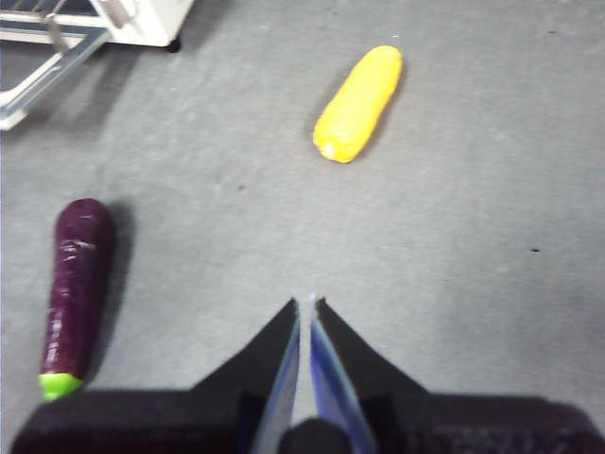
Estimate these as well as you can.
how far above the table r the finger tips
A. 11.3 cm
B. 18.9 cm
B

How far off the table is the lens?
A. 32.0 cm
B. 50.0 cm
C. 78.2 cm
A

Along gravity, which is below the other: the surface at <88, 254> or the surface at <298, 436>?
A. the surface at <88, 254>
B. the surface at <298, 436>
A

